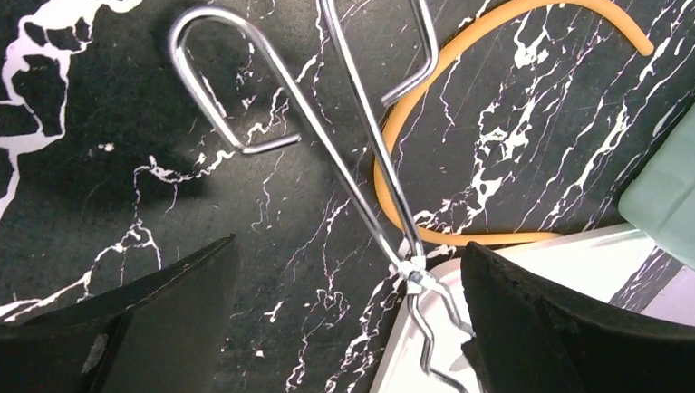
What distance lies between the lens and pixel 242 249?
0.621ft

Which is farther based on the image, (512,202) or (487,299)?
(512,202)

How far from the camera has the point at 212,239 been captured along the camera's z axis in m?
0.179

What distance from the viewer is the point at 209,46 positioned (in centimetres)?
13.7

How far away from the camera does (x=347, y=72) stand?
6.48 inches

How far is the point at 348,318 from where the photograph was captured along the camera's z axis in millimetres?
256

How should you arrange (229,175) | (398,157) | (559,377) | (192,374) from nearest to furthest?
(559,377) → (192,374) → (229,175) → (398,157)

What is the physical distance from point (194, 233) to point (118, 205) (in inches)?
1.29

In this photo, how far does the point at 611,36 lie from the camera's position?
0.223m

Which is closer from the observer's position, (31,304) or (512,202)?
(31,304)

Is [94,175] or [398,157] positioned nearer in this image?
[94,175]

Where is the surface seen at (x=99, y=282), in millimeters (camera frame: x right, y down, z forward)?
(-105, 36, 166)

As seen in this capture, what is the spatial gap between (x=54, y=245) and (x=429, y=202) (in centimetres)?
18.0

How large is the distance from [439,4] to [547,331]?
13.9 cm

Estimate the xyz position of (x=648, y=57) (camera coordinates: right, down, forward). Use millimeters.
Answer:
(195, -90, 249)

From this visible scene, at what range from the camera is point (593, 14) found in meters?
0.208

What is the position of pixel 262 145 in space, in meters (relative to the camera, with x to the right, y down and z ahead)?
(-0.036, -0.021, 0.166)

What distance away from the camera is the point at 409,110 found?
18.4 cm

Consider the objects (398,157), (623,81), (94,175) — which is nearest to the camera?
(94,175)

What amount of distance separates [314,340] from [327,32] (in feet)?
0.615

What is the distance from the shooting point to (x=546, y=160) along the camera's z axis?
0.851 feet

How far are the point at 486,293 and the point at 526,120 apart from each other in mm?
146

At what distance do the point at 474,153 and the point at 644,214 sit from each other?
0.194 meters
